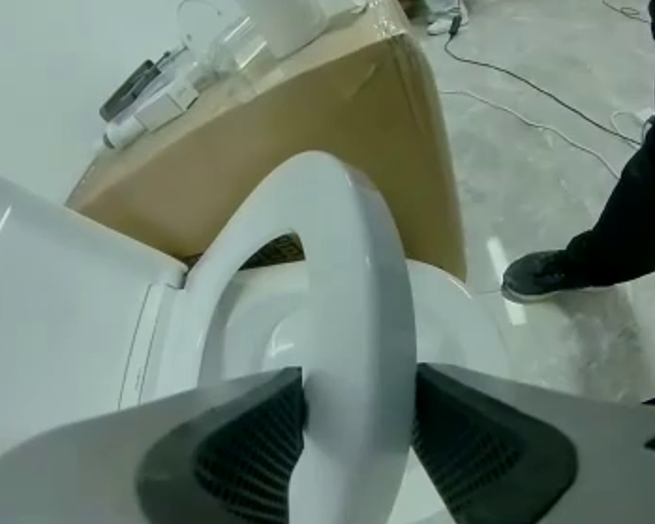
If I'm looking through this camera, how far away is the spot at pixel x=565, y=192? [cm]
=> 66.3 centimeters
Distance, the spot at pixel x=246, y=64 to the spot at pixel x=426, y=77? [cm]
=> 31.9 centimeters
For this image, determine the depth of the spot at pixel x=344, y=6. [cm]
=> 30.2 centimeters
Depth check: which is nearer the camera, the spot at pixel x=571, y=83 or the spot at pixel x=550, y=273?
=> The spot at pixel x=550, y=273
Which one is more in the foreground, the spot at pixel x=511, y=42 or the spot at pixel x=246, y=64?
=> The spot at pixel x=246, y=64
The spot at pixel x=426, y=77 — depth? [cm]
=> 24.0 centimeters
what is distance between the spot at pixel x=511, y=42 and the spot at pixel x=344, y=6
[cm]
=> 141.5 centimeters
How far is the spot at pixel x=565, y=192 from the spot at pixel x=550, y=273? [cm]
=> 31.8 centimeters
